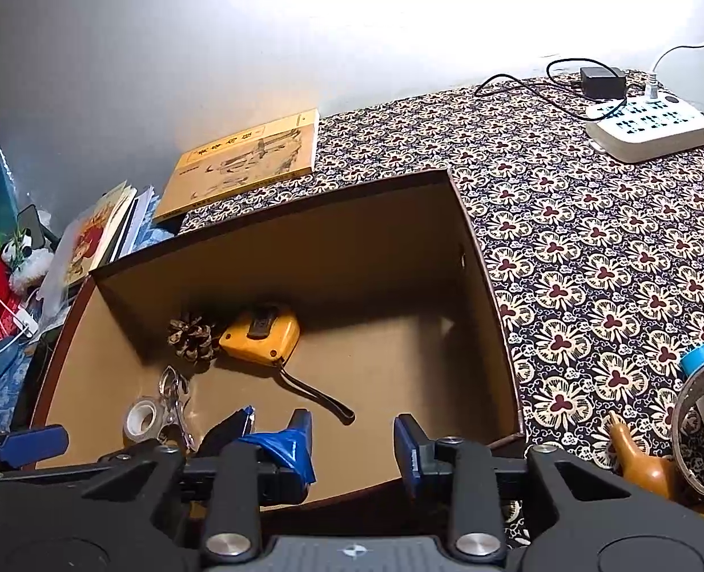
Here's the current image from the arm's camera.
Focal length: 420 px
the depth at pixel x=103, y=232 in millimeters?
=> about 574 mm
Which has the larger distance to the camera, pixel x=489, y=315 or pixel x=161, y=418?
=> pixel x=161, y=418
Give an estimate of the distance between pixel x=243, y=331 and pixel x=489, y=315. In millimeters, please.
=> about 214 mm
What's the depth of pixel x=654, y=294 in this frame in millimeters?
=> about 284 mm
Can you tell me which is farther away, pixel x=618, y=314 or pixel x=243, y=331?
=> pixel x=243, y=331
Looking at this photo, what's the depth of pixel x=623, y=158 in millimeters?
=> about 393 mm
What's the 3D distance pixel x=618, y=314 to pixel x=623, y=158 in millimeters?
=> about 221 mm
